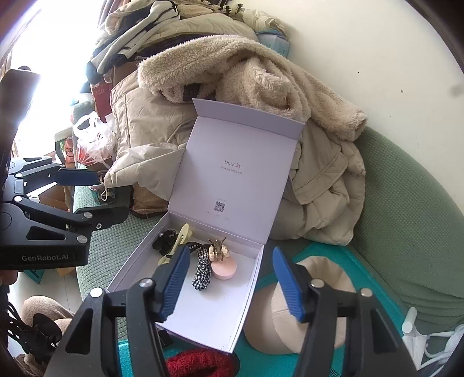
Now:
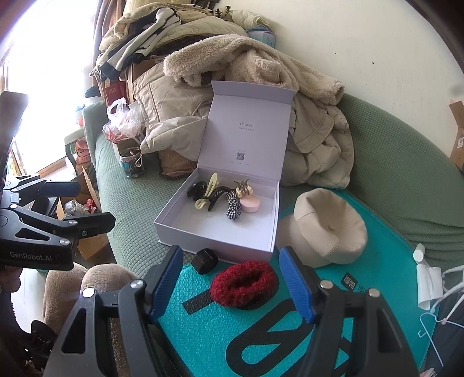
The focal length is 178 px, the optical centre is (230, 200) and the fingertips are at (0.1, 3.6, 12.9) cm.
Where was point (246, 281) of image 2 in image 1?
[198, 374]
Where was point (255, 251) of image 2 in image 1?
[212, 348]
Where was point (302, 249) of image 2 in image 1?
[272, 341]
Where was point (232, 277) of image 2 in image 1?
[182, 371]
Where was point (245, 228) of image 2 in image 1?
[213, 301]
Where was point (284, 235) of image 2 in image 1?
[256, 316]
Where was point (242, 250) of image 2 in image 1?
[198, 343]
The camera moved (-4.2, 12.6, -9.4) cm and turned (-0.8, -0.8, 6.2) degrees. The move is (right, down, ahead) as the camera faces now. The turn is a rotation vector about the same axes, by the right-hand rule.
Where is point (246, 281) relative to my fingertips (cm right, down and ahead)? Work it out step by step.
Match in image 1: (198, 374)
Lens distortion: too large to triangulate
Depth by eye ≈ 25.8 cm
Right of the camera ≈ 2.5 cm
Down from the camera ≈ 12.7 cm
From the fingertips = (right, down, depth) − fingertips = (2.5, 12.7, 25.8) − (0.1, 3.6, 12.9) = (2.4, 9.1, 12.9) cm
Would the fingertips close on that exact spot? no
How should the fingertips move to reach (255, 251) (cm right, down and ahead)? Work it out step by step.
Match in image 1: (212, 348)
Lens distortion: too large to triangulate
Depth by eye ≈ 28.7 cm
Right of the camera ≈ 4.1 cm
Down from the camera ≈ 8.6 cm
From the fingertips = (right, down, depth) − fingertips = (4.1, 8.6, 28.7) − (0.1, 3.6, 12.9) = (4.0, 5.0, 15.8) cm
Would the fingertips close on that exact spot? no
